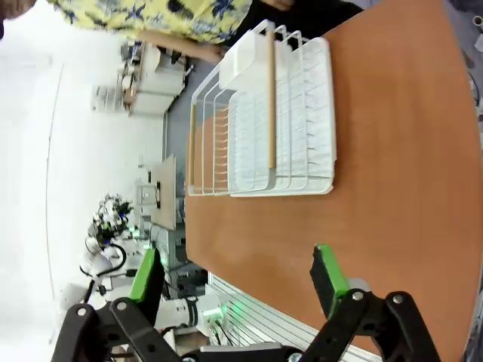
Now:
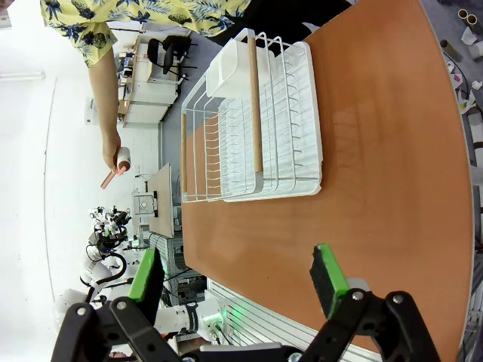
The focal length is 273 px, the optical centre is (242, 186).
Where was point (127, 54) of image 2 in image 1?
[135, 43]
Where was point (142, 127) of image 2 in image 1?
[147, 117]
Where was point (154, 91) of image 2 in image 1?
[161, 81]
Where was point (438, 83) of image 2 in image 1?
[458, 88]
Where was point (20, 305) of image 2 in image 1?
[18, 290]
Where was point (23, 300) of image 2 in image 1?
[20, 286]
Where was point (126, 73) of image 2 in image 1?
[134, 61]
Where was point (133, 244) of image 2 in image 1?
[134, 235]
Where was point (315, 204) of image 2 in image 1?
[325, 204]
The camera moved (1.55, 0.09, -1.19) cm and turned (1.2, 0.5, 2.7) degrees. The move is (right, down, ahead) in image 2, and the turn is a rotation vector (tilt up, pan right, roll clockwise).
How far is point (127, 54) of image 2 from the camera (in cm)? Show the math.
Match in image 1: (135, 43)
Lens distortion: too large to triangulate
Depth ≈ 341.4 cm
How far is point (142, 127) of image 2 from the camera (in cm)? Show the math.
Match in image 1: (147, 117)
Lens distortion: too large to triangulate
Depth ≈ 395.8 cm
